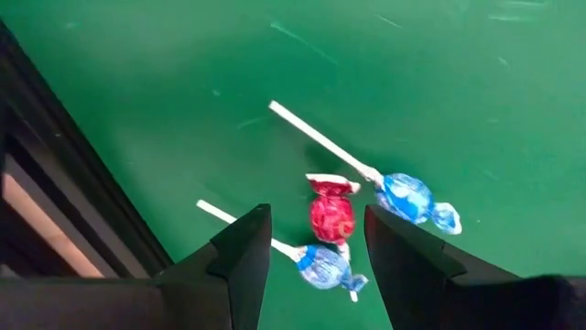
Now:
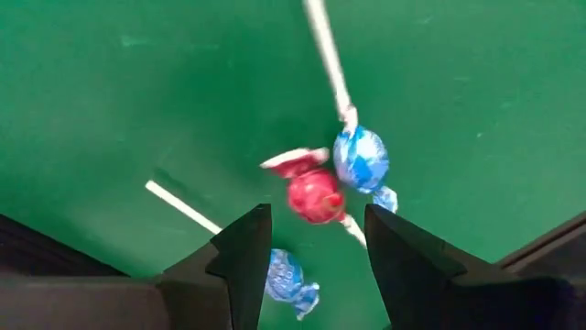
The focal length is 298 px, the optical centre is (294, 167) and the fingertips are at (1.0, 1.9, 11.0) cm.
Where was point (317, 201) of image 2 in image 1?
[334, 223]
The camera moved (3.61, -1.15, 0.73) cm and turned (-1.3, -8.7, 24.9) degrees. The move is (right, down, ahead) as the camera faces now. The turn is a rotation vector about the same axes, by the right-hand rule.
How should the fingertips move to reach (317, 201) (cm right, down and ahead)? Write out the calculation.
Same point in image 1: (334, 223)
Lens distortion: small
Without the rotation = (334, 223) rotated by (1.3, 8.7, -24.9) degrees = (399, 186)
Parallax in x = 399 − 317 = 82 px
Pixels from centre = 399 − 294 = 105 px
Depth = (focal length × move right − pixels from centre × move ahead) / parallax = (298 × 3.61 − 105 × 0.73) / 82 = (1075.78 − 76.65) / 82 = 999.13 / 82 = 12.2 cm
Right of the camera = (x − centre x) × depth / focal length = (317 − 294) × 12.2 / 298 = 0.9 cm
Down from the camera = (y − centre y) × depth / focal length = (201 − 167) × 12.2 / 298 = 1.4 cm
From the fingertips = (right, down, depth) − fingertips = (0.9, 1.4, 12.2) − (1.0, 1.9, 11.0) = (-0.1, -0.5, 1.2) cm
Would the fingertips close on that exact spot? maybe
